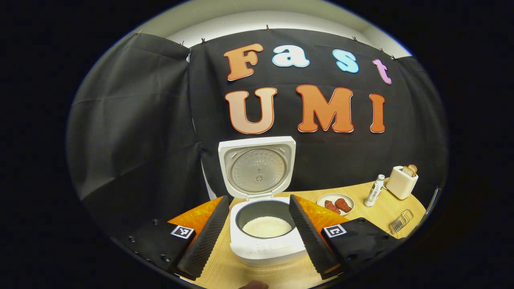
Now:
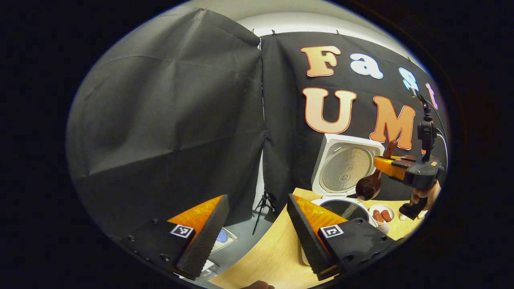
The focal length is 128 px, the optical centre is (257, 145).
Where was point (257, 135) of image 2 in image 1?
[191, 148]
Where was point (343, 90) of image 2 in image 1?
[263, 88]
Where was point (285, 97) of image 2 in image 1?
[210, 106]
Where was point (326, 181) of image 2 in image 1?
[241, 185]
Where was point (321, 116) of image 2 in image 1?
[245, 118]
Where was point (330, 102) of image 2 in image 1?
[252, 102]
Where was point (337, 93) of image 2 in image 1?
[257, 92]
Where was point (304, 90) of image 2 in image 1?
[226, 96]
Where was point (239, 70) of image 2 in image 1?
[162, 89]
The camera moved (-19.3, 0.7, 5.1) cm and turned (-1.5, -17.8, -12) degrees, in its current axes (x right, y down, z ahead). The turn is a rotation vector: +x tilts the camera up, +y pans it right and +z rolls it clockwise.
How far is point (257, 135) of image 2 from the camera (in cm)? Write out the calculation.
Same point in image 1: (191, 148)
Lens distortion: too large to triangulate
Depth by eye ≈ 89.5 cm
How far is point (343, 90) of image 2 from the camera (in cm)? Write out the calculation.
Same point in image 1: (263, 88)
Lens distortion: too large to triangulate
Depth by eye ≈ 58.5 cm
